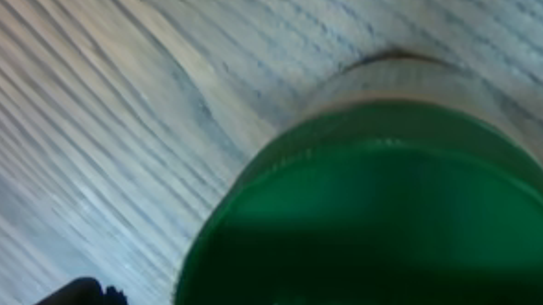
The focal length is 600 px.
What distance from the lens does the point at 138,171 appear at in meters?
0.187

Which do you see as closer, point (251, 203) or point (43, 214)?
point (251, 203)

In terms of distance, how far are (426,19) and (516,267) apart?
90 mm

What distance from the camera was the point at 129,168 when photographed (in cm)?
18.8

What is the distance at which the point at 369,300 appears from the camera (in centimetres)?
8.8

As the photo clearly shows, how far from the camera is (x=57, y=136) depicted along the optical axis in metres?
0.190

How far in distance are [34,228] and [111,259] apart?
26 millimetres

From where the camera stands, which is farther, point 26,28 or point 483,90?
point 26,28

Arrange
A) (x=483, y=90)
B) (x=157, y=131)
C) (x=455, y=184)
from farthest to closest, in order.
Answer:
(x=157, y=131), (x=483, y=90), (x=455, y=184)

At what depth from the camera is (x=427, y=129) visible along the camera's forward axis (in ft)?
0.285

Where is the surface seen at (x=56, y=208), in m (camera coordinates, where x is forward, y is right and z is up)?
(0.197, -0.064, -0.016)

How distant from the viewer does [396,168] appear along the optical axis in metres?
0.082

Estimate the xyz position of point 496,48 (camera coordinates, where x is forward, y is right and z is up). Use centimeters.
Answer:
(15.2, 6.0, 2.8)

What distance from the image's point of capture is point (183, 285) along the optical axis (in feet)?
0.310

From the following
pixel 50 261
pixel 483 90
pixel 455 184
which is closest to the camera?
pixel 455 184

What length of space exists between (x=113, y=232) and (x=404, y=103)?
12.1 centimetres

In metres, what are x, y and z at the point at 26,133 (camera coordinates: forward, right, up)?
(0.193, -0.072, 0.006)

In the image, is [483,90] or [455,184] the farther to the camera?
[483,90]

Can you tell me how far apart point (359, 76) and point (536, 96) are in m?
0.049

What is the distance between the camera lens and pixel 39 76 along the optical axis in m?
0.186

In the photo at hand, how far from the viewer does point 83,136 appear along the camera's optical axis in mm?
188

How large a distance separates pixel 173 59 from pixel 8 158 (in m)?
0.062

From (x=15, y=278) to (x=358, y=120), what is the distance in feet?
0.508
